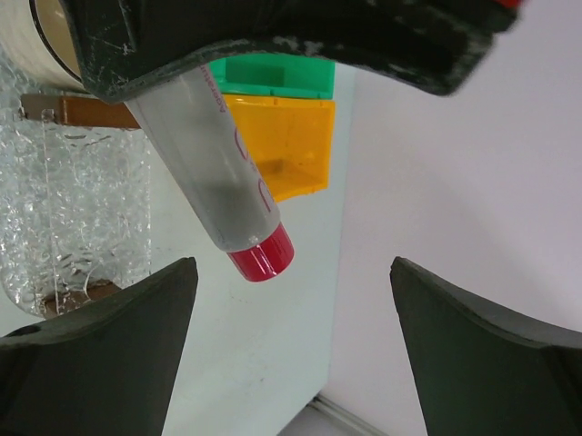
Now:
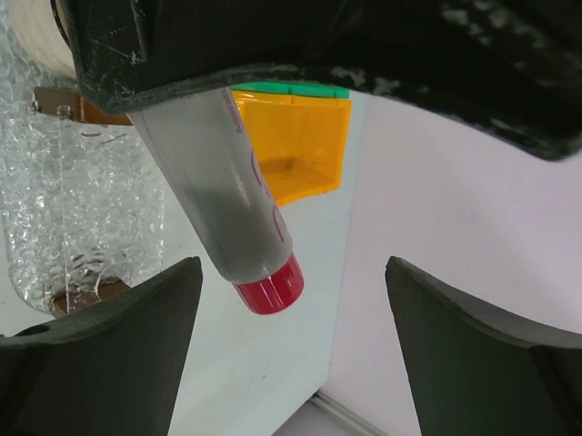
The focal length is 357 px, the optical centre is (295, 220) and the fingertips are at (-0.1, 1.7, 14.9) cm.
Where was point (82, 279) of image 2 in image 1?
[70, 278]
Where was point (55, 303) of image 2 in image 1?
[46, 306]
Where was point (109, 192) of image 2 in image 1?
[97, 194]
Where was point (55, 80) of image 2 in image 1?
[40, 88]
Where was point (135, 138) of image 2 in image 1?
[119, 139]
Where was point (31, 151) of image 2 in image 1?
[18, 156]
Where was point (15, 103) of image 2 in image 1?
[2, 110]
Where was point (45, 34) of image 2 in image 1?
[28, 43]
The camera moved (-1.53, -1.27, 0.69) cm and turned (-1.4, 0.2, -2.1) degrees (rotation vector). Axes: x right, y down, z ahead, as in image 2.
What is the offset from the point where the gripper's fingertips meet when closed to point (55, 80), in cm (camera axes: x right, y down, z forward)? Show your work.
In image 1: (40, 88)
Lens distortion: small
With the camera's turn undone = (40, 88) rotated by (1.4, -0.2, 2.1) degrees = (41, 68)
Parallax in x = 41 - 55 = -14 px
Pixels from centre = 41 - 295 = -254 px
Depth = (focal length * move right - pixels from centre * move ahead) / parallax = (357 * (-1.53) - (-254) * 0.69) / (-14) = (-546.21 - (-175.26)) / (-14) = -370.95 / (-14) = 26.5 cm
Right of the camera: about -18.1 cm
Down from the camera: about -10.6 cm
Offset = (right, down, depth) - fingertips = (-18.1, -10.6, 26.5) - (-0.1, 1.7, 14.9) = (-18.0, -12.3, 11.6) cm
Between the fingers? no
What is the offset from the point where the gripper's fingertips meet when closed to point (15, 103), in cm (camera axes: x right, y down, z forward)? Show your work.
In image 1: (2, 110)
Lens distortion: small
With the camera's turn undone = (2, 110) rotated by (1.4, -0.2, 2.1) degrees = (2, 89)
Parallax in y = 89 - 103 = -14 px
Pixels from centre = 89 - 220 = -131 px
Depth = (focal length * move down - pixels from centre * move ahead) / parallax = (357 * (-1.27) - (-131) * 0.69) / (-14) = (-453.39 - (-90.39)) / (-14) = -363 / (-14) = 25.9 cm
Right of the camera: about -20.6 cm
Down from the camera: about -8.7 cm
Offset = (right, down, depth) - fingertips = (-20.6, -8.7, 25.9) - (-0.1, 1.7, 14.9) = (-20.5, -10.4, 11.0) cm
Between the fingers? no
